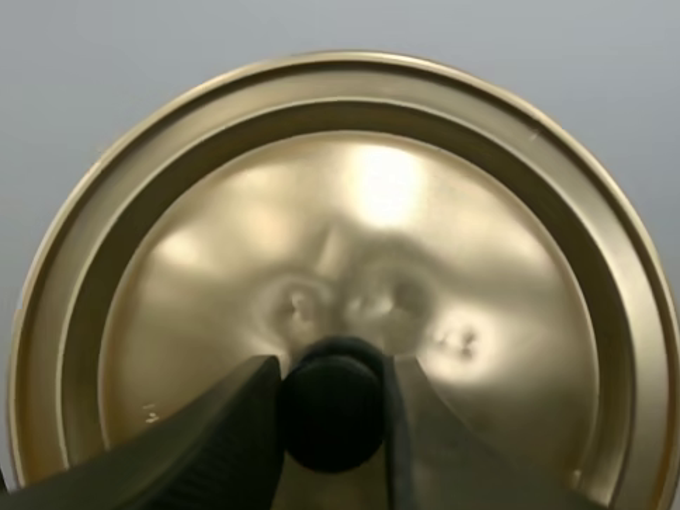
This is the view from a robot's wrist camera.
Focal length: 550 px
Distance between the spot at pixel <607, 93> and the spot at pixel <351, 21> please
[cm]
21.1
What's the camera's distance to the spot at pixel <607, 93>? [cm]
41.2
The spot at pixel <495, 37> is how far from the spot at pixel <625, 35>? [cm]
10.2
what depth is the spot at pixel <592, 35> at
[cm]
40.6
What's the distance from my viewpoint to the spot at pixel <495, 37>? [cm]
41.8
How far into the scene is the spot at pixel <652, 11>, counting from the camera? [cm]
39.5
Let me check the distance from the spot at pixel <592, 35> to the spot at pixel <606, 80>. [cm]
3.7
